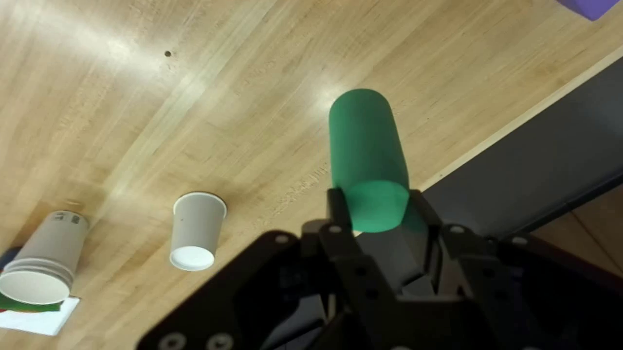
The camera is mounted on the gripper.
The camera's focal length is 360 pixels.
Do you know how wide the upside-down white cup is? 6.5 centimeters
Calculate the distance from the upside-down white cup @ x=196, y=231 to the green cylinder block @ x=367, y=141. 37.2 centimeters
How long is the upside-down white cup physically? 11.2 centimeters
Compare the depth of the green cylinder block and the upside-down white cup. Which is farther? the upside-down white cup
